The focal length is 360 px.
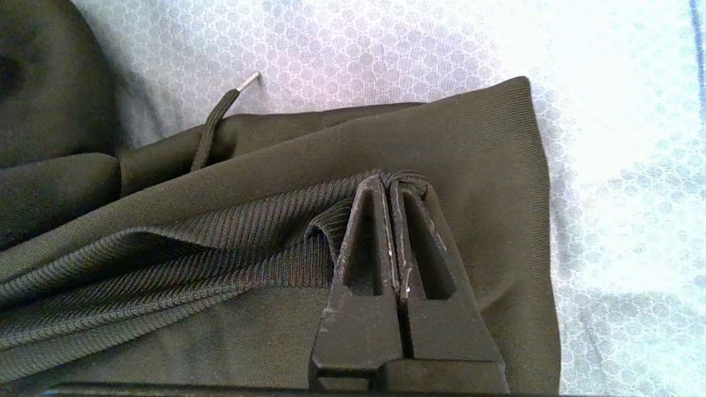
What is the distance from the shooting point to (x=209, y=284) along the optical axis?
0.15 meters

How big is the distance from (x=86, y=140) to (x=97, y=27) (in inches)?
3.21

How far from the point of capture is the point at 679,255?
0.17 m

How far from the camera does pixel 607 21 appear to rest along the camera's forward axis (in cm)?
17.3

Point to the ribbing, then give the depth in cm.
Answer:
(220, 243), 14.6 cm

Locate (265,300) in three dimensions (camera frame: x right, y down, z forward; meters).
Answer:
(-0.043, 0.048, 0.169)

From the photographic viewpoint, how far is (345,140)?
157 mm

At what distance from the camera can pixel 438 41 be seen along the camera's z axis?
18.8 centimetres

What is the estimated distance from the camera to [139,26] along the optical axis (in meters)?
0.21

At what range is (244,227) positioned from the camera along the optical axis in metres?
0.15

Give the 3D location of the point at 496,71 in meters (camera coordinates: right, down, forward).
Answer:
(0.074, -0.067, 0.185)

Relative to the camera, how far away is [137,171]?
173 millimetres

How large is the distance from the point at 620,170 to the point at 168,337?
9.35 inches

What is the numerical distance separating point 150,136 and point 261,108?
7.0 centimetres

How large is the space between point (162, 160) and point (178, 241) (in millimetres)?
53
